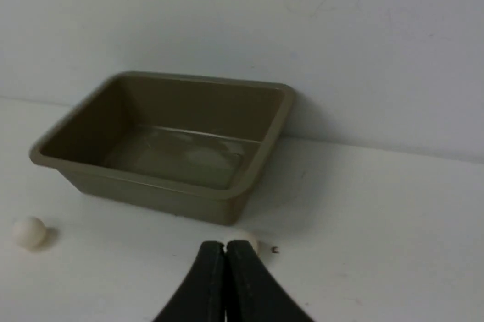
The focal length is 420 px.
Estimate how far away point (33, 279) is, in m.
0.46
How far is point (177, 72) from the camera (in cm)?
61.1
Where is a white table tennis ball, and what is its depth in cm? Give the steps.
Location: (29, 229)
Edge pixels: (21, 219), (36, 245)
Apparent size = √((36 − 21)² + (245 − 219)²) = 30 px
Physical size ≈ 3.6 cm
Depth = focal length × physical size / apparent size = 420 × 3.6 / 30 = 50.4 cm
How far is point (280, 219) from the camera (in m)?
0.47
